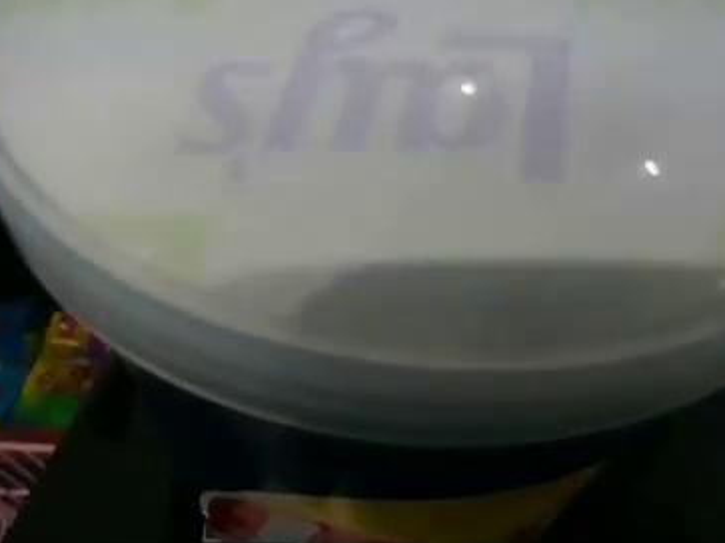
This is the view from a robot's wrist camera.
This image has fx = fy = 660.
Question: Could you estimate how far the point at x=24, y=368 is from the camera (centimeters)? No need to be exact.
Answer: 83cm.

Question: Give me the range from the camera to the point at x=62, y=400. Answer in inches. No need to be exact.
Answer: 31in.

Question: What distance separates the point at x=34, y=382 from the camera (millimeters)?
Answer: 819mm.

